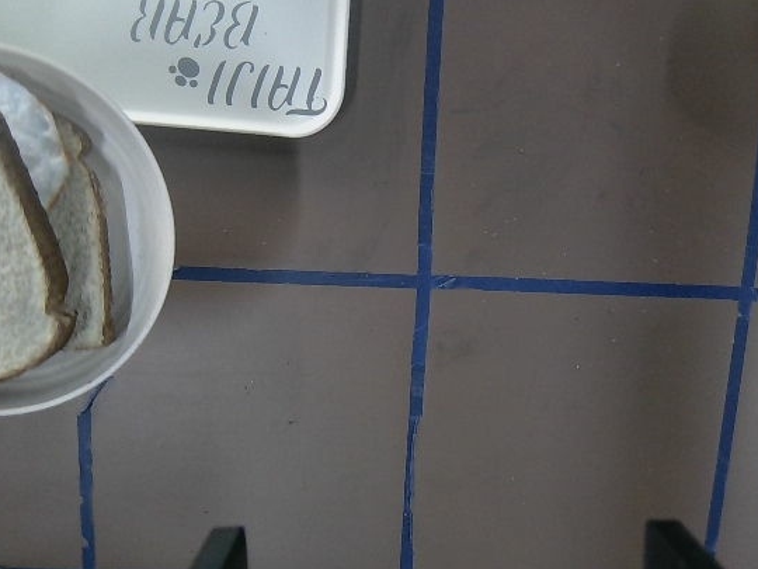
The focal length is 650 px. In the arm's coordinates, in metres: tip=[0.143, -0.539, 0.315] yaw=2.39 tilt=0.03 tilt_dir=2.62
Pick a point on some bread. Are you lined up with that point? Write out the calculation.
Bread: at (4, 280)
Going straight down, the gripper lands at: (399, 336)
Offset right in the image ≈ -0.198 m
Offset up in the image ≈ 0.056 m
Image right, in the arm's axes = (cos(yaw), sin(yaw)) = (cos(2.39), sin(2.39)) = (-0.731, 0.683)
Image up, in the arm's axes = (-sin(yaw), cos(yaw)) = (-0.683, -0.731)
Move = offset right · image right + offset up · image up = -0.198 · (-0.731, 0.683) + 0.056 · (-0.683, -0.731) = (0.106, -0.176) m
New position = tip + move = (0.143, -0.539) + (0.106, -0.176) = (0.249, -0.715) m
Length of the move = √(0.106² + (-0.176)²) = 0.205 m
Lined up (within 0.02 m)? 0.205 ≥ 0.02, so no
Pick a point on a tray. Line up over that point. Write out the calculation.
Tray: at (226, 48)
Going straight down, the gripper lands at: (399, 336)
Offset right in the image ≈ -0.111 m
Offset up in the image ≈ 0.200 m
Image right, in the arm's axes = (cos(yaw), sin(yaw)) = (cos(2.39), sin(2.39)) = (-0.731, 0.683)
Image up, in the arm's axes = (-sin(yaw), cos(yaw)) = (-0.683, -0.731)
Move = offset right · image right + offset up · image up = -0.111 · (-0.731, 0.683) + 0.200 · (-0.683, -0.731) = (-0.055, -0.222) m
New position = tip + move = (0.143, -0.539) + (-0.055, -0.222) = (0.088, -0.761) m
Length of the move = √((-0.055)² + (-0.222)²) = 0.229 m
Lined up already (within 0.02 m)? 0.229 ≥ 0.02, so no
